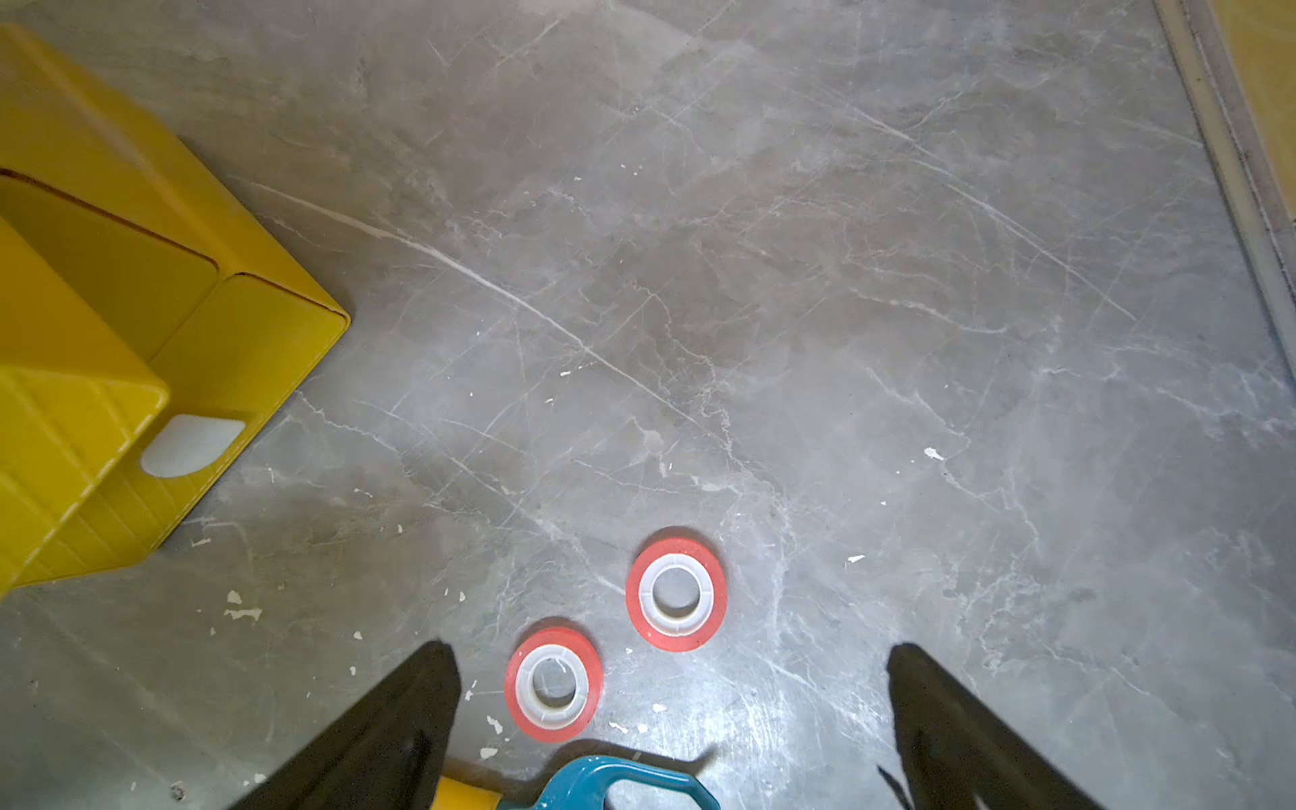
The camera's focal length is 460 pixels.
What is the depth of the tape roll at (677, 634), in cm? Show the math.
Real size ~ 5.4 cm
Opposite edges: (626, 594), (727, 594)
Size in the image = 727 - 626 = 101 px
Distance = focal length * real size / size in the image = 460 * 5.4 / 101 = 24.6 cm
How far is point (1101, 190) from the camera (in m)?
0.255
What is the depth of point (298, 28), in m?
0.309
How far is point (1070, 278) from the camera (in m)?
0.251
